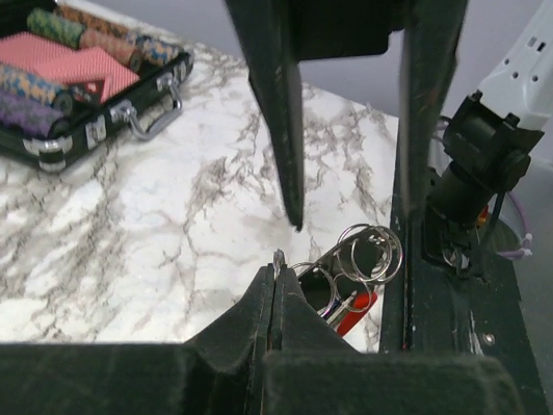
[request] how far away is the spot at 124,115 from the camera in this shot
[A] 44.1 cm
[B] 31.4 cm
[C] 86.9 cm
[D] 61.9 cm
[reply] [A]
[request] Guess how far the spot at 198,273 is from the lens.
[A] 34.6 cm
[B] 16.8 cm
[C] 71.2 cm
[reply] [A]
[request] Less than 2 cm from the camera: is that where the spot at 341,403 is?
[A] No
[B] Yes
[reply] [A]
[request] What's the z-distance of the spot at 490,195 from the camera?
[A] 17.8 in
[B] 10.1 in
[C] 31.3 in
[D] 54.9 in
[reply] [A]
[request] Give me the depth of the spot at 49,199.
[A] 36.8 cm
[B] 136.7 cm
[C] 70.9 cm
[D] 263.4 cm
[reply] [A]
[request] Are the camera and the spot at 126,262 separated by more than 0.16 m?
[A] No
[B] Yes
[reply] [B]
